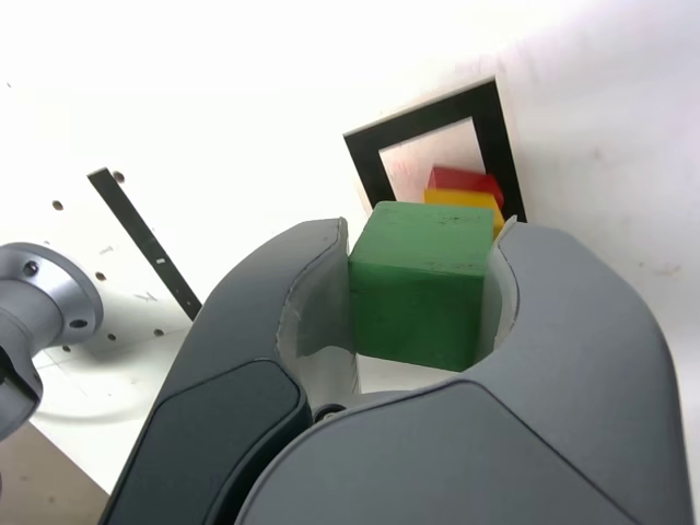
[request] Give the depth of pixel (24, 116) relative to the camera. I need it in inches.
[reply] Pixel (24, 116) sits about 12 inches away.
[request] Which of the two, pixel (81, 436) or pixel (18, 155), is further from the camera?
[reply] Pixel (81, 436).
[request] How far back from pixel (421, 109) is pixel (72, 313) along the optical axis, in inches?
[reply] Roughly 4 inches.
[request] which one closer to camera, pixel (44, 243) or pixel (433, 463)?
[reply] Pixel (433, 463) is closer.
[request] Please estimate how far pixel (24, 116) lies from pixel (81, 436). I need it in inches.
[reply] Somewhere around 15 inches.
